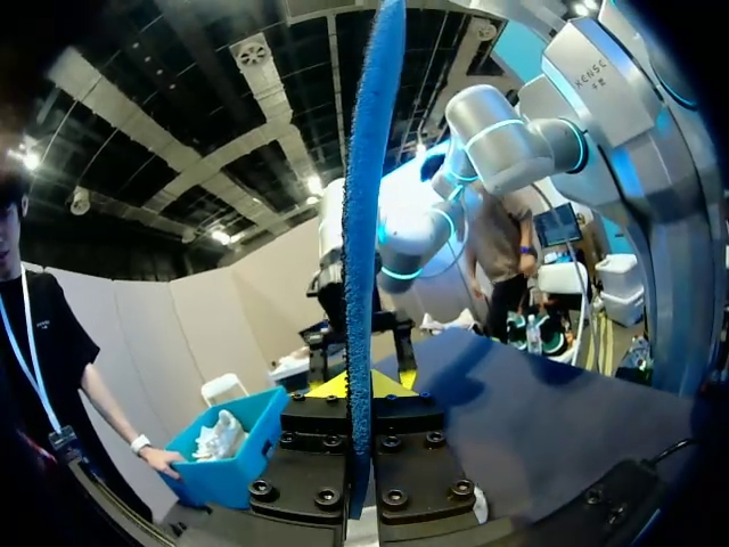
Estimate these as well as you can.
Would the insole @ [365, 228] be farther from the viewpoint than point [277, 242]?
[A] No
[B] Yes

[A] No

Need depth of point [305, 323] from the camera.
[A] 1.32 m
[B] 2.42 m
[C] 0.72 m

[B] 2.42 m

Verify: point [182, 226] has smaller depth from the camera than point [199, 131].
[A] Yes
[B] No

[B] No

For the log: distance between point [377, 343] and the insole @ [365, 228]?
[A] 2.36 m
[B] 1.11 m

[A] 2.36 m

